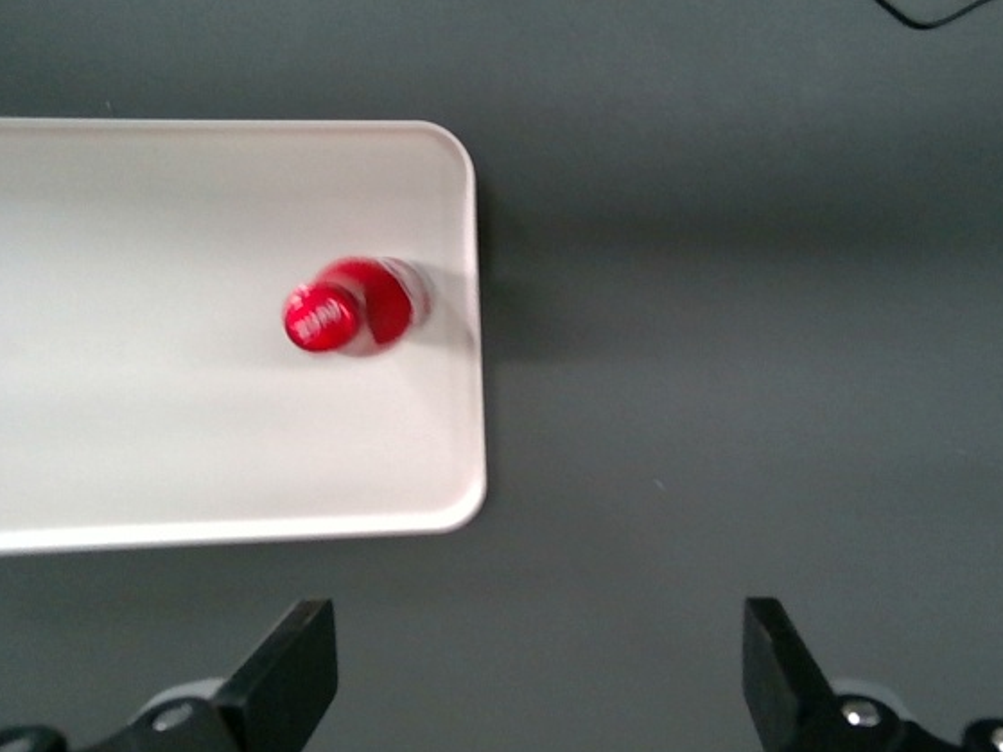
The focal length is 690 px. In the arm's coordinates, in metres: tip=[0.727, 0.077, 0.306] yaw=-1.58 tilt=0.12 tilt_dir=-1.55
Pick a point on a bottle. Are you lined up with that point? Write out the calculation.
Bottle: at (361, 304)
Where the gripper would land: (507, 397)
Offset right in the image ~ -0.065 m
Offset up in the image ~ 0.066 m
Image right, in the arm's axes = (cos(yaw), sin(yaw)) = (cos(-1.58), sin(-1.58)) = (-0.009, -1.000)
Image up, in the arm's axes = (-sin(yaw), cos(yaw)) = (1.000, -0.009)
Move = offset right * image right + offset up * image up = -0.065 * (-0.009, -1.000) + 0.066 * (1.000, -0.009) = (0.067, 0.064) m
New position = tip + move = (0.727, 0.077) + (0.067, 0.064) = (0.794, 0.141) m
Distance to move = sqrt(0.067**2 + 0.064**2) = 0.093 m
Lined up (within 0.02 m)? 0.093 >= 0.02, so no
